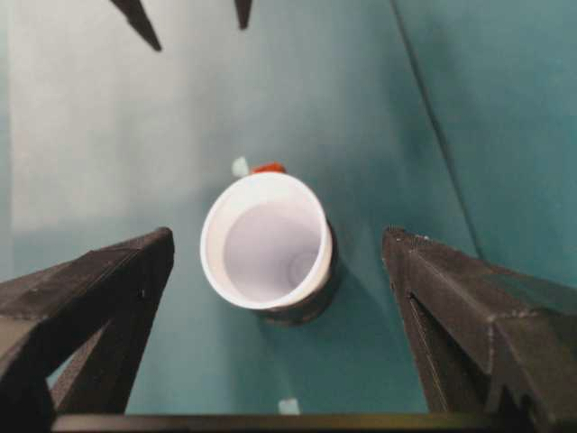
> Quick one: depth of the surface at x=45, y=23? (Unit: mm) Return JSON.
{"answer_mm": 517}
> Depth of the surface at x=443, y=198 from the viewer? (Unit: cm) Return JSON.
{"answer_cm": 41.5}
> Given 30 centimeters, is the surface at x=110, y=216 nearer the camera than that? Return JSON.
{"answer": false}
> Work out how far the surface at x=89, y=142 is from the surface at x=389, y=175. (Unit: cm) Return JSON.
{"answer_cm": 24.7}
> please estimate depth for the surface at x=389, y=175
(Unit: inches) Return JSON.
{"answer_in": 16.8}
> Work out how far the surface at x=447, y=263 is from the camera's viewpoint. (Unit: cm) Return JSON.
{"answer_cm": 9.1}
